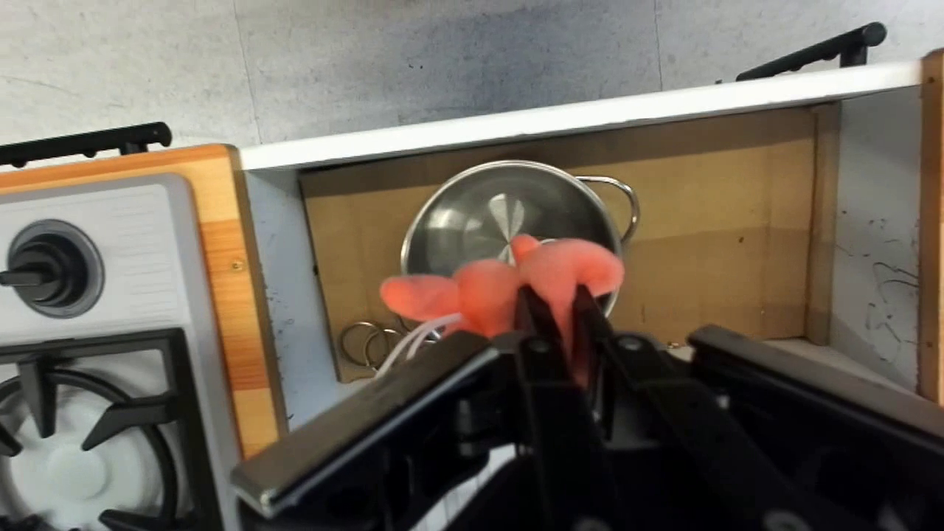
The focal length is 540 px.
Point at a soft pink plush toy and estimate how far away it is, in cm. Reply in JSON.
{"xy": [487, 296], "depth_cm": 17.3}
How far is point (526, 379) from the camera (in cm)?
10.5
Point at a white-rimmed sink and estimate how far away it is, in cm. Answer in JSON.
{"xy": [516, 128], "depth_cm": 25.7}
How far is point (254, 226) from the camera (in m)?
0.281
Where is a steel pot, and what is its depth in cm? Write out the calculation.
Location: (473, 213)
Edges: (411, 225), (636, 199)
Apparent size = √((636 − 411)² + (225 − 199)²) = 226 px
True size ≈ 13.8 cm
Distance = focal length × true size / apparent size = 540 × 13.8 / 226 = 33.0 cm
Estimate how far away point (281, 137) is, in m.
0.841
